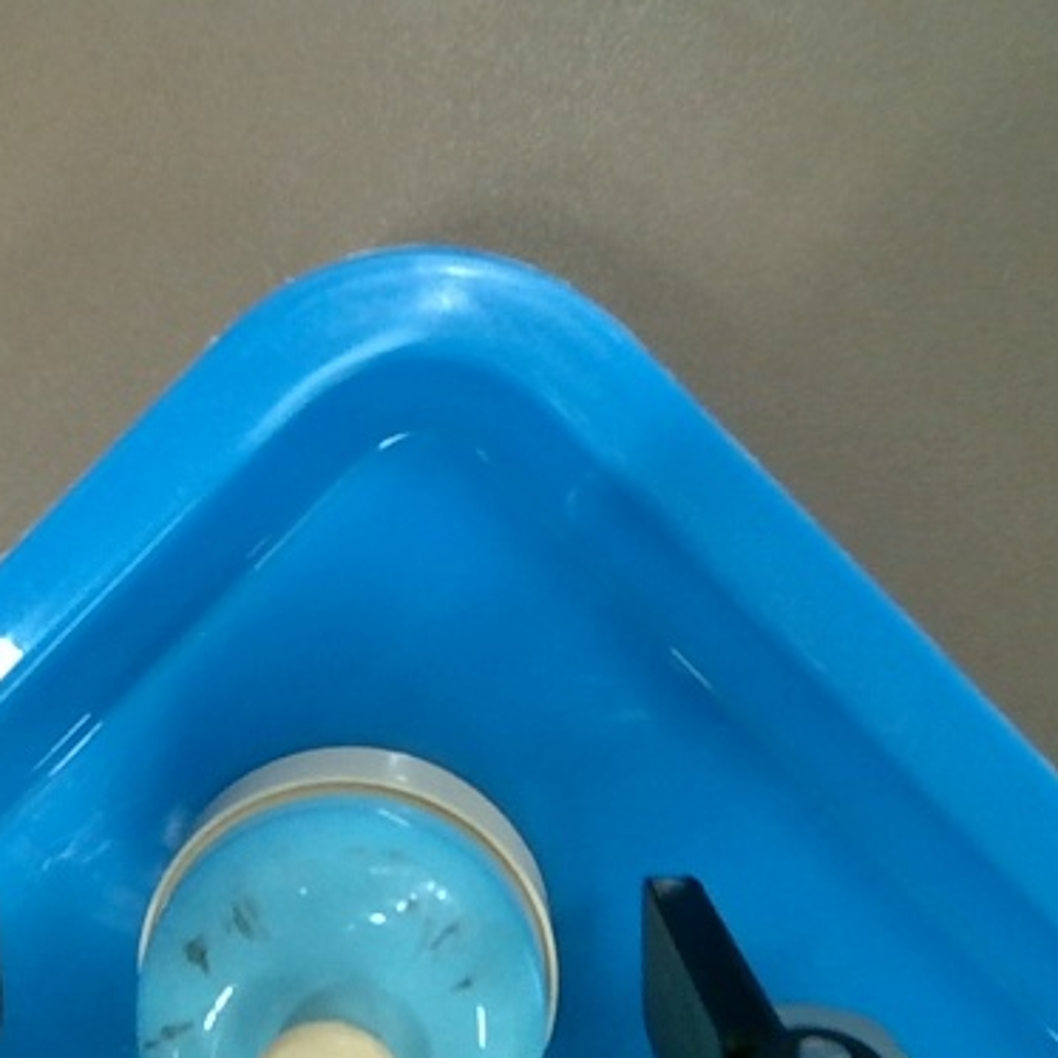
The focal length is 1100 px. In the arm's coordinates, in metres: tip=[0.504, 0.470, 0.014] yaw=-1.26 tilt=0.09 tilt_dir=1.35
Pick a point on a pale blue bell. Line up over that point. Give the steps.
Pale blue bell: pixel (350, 962)
Going straight down, the gripper lands at: (319, 900)
Gap right in the image ≈ 0.008 m
Gap up in the image ≈ 0.001 m
Image right, in the arm's axes = (cos(yaw), sin(yaw)) = (cos(-1.26), sin(-1.26)) = (0.306, -0.952)
Image up, in the arm's axes = (-sin(yaw), cos(yaw)) = (0.952, 0.306)
Move = gap right · image right + gap up · image up = 0.008 · (0.306, -0.952) + 0.001 · (0.952, 0.306) = (0.003, -0.007) m
Goal = tip + move = (0.504, 0.470) + (0.003, -0.007) = (0.507, 0.463) m
Distance to move = √(0.003² + (-0.007)²) = 0.008 m
Lined up already (within 0.02 m)? 0.008 < 0.02, so yes
